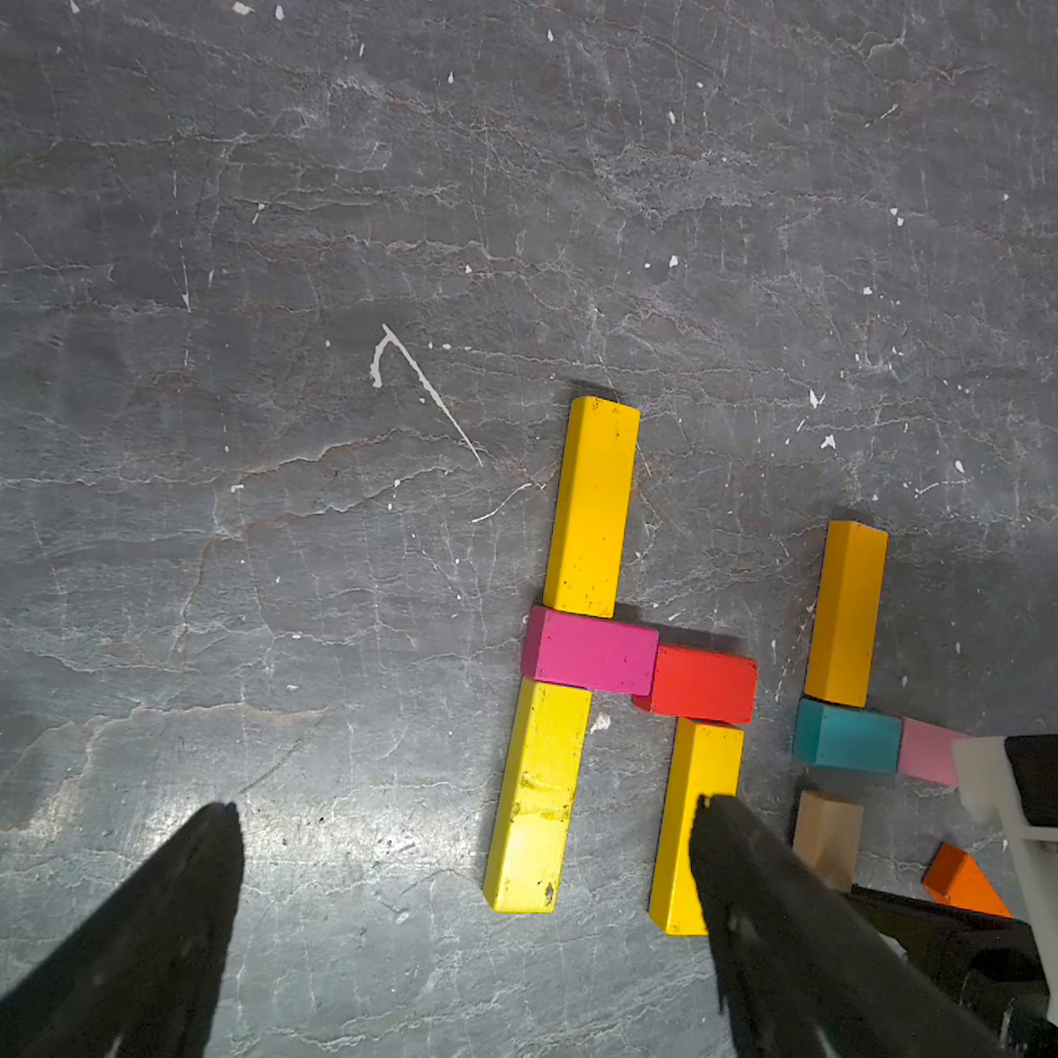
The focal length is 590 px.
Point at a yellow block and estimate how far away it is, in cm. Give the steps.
Pixel: (855, 553)
Edges: (834, 703), (859, 524)
Size in pixels = sqrt((859 - 834)^2 + (703 - 524)^2) = 181 px
True size: about 9.1 cm
Depth = focal length * true size / size in pixels = 590 * 9.1 / 181 = 29.7 cm
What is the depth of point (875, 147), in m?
0.35
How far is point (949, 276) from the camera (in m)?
0.37
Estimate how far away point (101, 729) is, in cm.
21.2
